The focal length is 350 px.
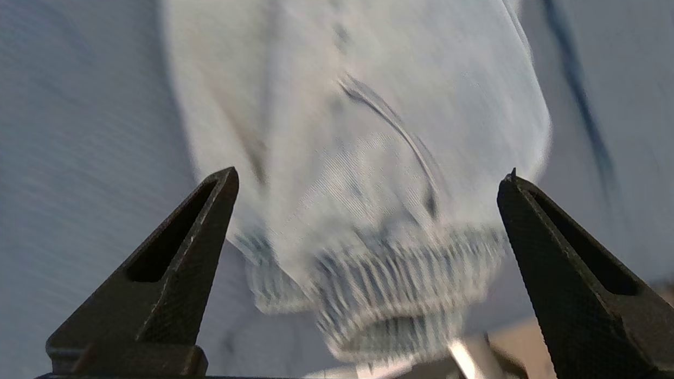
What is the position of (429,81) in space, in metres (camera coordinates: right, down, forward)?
(0.078, -0.090, 0.293)

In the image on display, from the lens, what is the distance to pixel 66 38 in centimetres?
24.1

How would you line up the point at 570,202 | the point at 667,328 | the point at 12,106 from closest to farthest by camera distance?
1. the point at 667,328
2. the point at 12,106
3. the point at 570,202

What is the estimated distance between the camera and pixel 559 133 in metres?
0.35

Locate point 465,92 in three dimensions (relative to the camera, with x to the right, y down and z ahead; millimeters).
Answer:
(107, -80, 290)

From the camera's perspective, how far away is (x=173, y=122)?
0.26 meters

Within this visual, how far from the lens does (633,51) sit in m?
0.39

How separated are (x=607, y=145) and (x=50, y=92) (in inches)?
19.55

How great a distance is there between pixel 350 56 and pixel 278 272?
0.573 feet

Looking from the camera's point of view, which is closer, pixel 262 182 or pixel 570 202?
pixel 262 182

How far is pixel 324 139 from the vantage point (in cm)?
25.7

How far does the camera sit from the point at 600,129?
0.36m

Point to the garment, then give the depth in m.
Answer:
[373,183], 0.254 m

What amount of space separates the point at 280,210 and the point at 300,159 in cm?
3.9

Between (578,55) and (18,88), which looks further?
(578,55)

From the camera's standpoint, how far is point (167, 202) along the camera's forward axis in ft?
0.85

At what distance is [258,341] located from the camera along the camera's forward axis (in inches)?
10.84

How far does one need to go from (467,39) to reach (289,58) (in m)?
0.15
